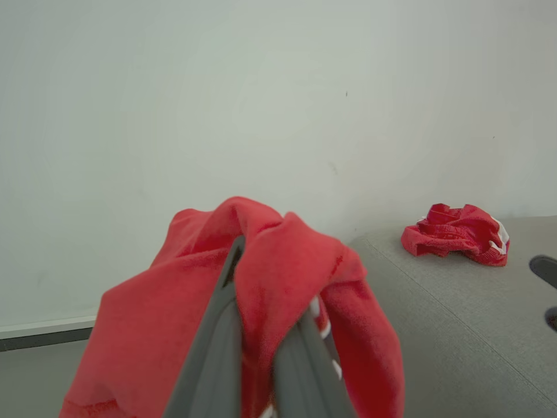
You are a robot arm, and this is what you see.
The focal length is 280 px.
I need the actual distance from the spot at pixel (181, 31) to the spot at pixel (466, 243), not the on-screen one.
Roughly 592 millimetres in a straight line.
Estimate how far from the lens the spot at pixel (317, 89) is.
Around 585 millimetres.
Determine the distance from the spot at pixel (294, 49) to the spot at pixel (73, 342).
Best guess: 787 millimetres.
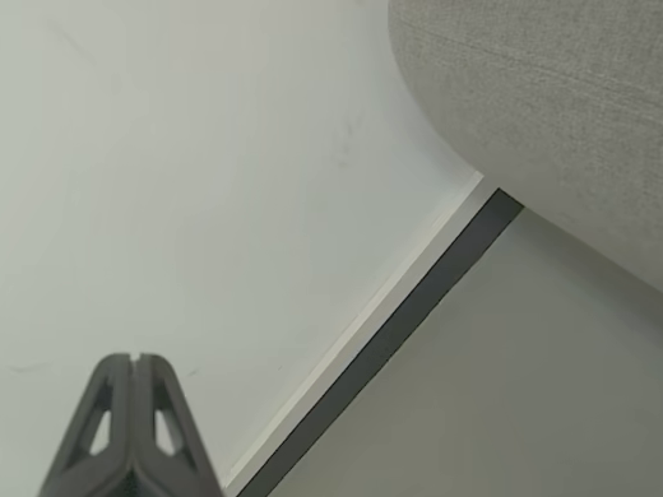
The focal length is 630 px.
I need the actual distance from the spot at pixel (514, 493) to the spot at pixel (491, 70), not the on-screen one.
Roughly 393 millimetres in a straight line.
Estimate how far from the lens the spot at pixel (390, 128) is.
Around 639 millimetres.
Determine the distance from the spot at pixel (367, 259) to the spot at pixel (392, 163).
Best guess: 103 millimetres.
